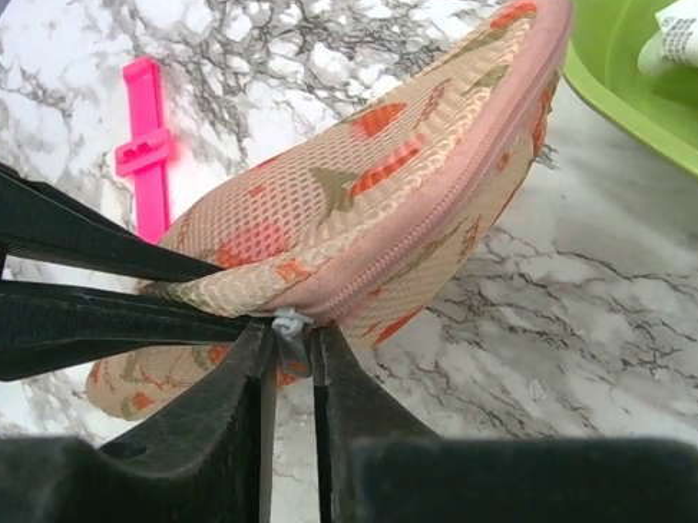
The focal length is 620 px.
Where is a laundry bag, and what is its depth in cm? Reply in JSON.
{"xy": [341, 229], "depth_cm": 15.1}
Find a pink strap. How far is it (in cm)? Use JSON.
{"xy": [142, 155], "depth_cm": 45.5}
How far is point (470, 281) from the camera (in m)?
0.33
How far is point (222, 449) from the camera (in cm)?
7.3
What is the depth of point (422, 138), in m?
0.16
